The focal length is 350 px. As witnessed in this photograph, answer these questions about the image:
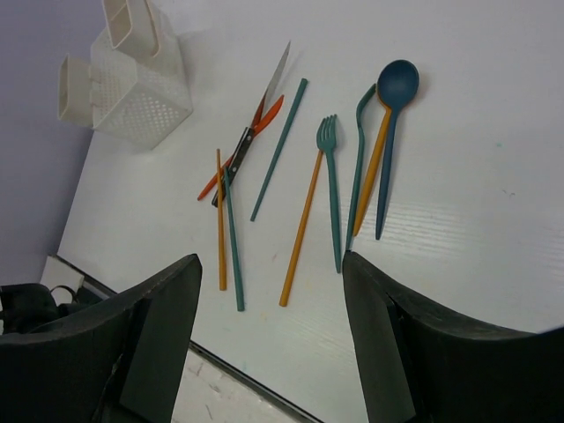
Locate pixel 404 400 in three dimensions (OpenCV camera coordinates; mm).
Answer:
(26, 40, 75)

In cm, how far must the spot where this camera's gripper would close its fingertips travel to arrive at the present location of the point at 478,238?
21.2

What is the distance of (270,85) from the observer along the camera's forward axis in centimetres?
45.1

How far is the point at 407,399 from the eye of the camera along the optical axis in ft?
0.24

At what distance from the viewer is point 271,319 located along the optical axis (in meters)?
0.39

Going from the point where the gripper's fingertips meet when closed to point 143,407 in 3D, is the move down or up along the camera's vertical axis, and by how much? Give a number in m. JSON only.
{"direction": "down", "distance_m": 0.030}

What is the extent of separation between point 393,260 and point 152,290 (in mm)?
263

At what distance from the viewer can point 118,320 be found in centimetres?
7.8

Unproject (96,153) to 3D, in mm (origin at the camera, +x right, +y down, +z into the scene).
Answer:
(-406, -131, 750)

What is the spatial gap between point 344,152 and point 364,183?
49 millimetres

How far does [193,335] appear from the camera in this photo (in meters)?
0.46

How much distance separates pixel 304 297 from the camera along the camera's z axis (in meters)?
0.37

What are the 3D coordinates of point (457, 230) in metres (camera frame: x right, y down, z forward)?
(0.148, 0.014, 0.293)

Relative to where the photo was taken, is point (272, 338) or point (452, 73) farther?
point (272, 338)

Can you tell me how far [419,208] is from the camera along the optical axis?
1.039 feet

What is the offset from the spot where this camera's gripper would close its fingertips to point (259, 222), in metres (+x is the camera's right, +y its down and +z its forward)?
(-0.024, -0.009, 0.279)

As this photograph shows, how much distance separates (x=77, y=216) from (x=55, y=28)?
39.3 centimetres

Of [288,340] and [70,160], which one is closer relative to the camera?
[288,340]

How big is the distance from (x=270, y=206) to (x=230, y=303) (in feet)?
0.43

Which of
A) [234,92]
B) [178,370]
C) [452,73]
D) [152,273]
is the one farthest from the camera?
[152,273]

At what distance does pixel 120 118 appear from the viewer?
0.53 metres

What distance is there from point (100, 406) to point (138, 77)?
0.51 m

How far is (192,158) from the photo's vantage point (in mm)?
538

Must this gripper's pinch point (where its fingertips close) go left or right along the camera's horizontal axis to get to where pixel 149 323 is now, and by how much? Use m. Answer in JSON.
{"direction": "left", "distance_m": 0.030}

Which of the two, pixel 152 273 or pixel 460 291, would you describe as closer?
pixel 460 291

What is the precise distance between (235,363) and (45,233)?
2.003ft

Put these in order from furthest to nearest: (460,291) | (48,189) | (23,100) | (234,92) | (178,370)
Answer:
(48,189) → (23,100) → (234,92) → (460,291) → (178,370)
